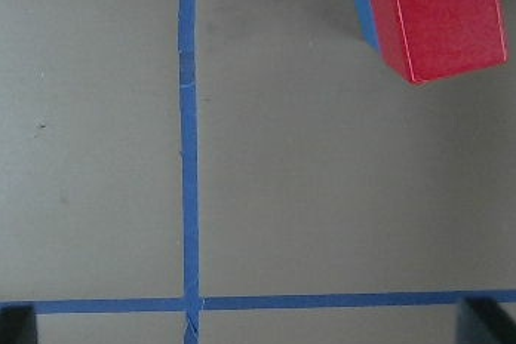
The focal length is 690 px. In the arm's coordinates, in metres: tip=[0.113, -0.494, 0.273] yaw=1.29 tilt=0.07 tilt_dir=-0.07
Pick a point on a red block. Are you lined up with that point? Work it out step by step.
Red block: pixel (436, 9)
Spot straight below the gripper: (207, 87)
Offset right in the image ≈ 0.108 m
Offset up in the image ≈ 0.056 m
Image right, in the arm's axes = (cos(yaw), sin(yaw)) = (cos(1.29), sin(1.29)) = (0.277, 0.961)
Image up, in the arm's axes = (-sin(yaw), cos(yaw)) = (-0.961, 0.277)
Move = offset right × image right + offset up × image up = 0.108 × (0.277, 0.961) + 0.056 × (-0.961, 0.277) = (-0.024, 0.119) m
Goal = tip + move = (0.113, -0.494) + (-0.024, 0.119) = (0.089, -0.375) m
Length of the move = √((-0.024)² + 0.119²) = 0.121 m
Lined up (within 0.02 m)? 0.121 ≥ 0.02, so no
